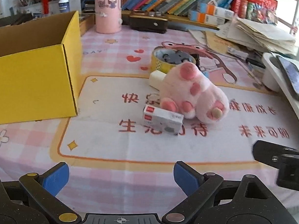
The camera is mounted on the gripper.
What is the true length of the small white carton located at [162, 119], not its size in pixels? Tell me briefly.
I'd guess 5.4 cm.
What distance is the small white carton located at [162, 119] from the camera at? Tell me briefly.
Roughly 23.2 cm.
